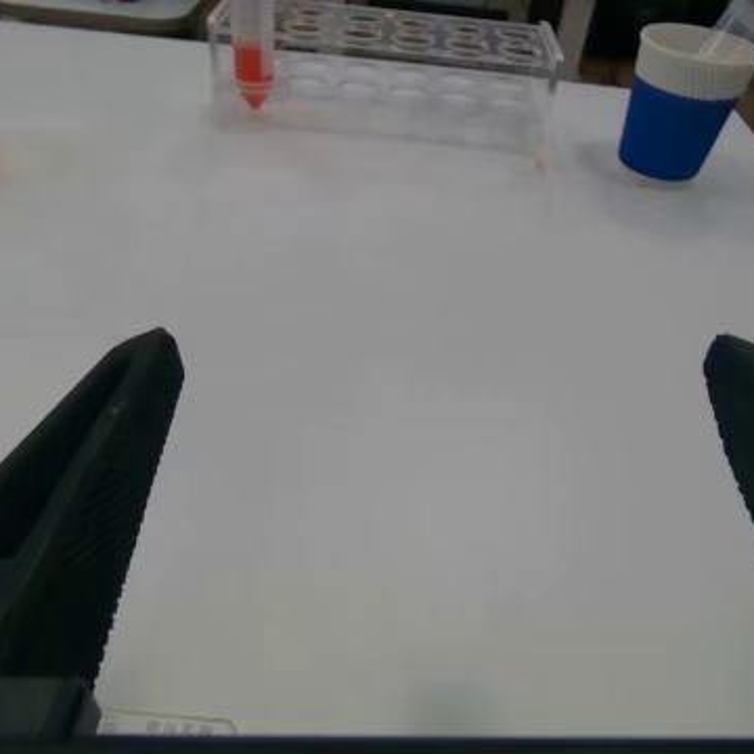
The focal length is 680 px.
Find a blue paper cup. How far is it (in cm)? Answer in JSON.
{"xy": [688, 86], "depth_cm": 43.1}
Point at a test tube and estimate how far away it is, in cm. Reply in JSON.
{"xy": [252, 45], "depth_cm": 45.8}
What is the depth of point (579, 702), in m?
0.223
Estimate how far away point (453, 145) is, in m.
0.508
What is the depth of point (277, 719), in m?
0.211
